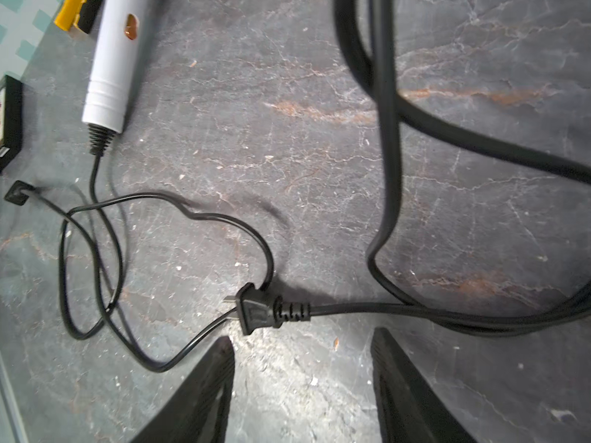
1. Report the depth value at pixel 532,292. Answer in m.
0.119 metres
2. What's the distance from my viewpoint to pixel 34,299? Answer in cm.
28.2 centimetres
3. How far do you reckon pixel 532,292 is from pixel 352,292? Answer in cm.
8.6 centimetres
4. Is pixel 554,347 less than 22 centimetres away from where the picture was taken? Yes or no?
Yes
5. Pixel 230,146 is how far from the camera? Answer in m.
0.209 metres
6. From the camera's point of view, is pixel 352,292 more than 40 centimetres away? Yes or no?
No
